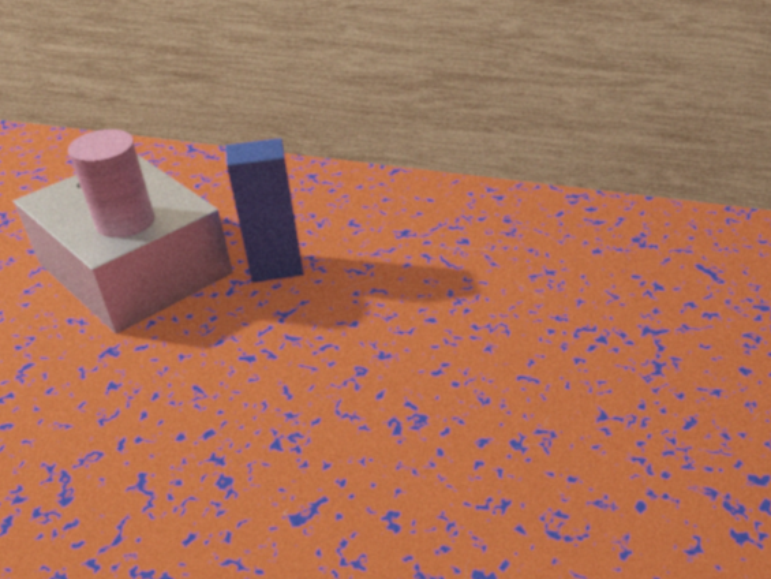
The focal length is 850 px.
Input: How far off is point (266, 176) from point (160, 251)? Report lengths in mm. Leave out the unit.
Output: 93
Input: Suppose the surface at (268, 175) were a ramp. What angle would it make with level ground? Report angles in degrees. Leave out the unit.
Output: 90
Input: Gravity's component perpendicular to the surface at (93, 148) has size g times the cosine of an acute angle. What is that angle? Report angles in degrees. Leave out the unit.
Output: 0
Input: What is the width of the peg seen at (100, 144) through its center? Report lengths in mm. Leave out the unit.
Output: 42
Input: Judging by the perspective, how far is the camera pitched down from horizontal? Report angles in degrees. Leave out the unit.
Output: 38
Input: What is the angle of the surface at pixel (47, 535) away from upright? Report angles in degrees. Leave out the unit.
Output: 90
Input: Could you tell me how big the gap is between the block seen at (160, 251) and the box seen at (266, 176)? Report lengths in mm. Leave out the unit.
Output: 13
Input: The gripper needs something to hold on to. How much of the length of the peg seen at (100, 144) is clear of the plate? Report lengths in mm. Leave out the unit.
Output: 61
